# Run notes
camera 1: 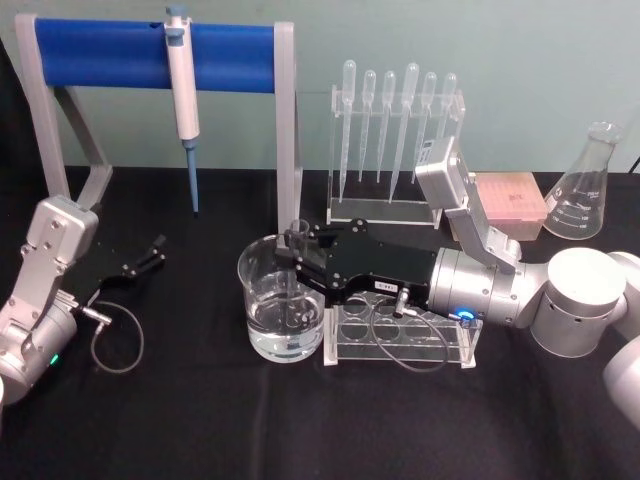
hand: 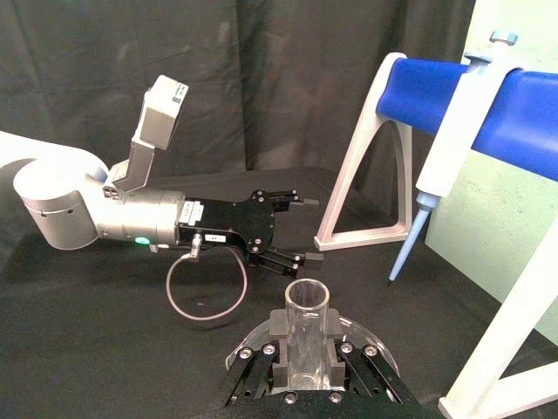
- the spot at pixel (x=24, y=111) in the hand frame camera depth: 0.640 metres
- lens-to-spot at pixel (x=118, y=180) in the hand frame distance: 0.306 metres
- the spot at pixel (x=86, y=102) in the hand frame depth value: 0.655 metres
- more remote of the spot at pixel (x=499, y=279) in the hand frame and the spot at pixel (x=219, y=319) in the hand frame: the spot at pixel (x=499, y=279) in the hand frame
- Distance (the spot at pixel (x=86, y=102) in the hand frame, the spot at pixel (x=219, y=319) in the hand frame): 0.521 metres
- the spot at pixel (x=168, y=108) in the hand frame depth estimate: 0.247 metres
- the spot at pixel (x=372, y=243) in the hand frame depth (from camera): 0.545 metres
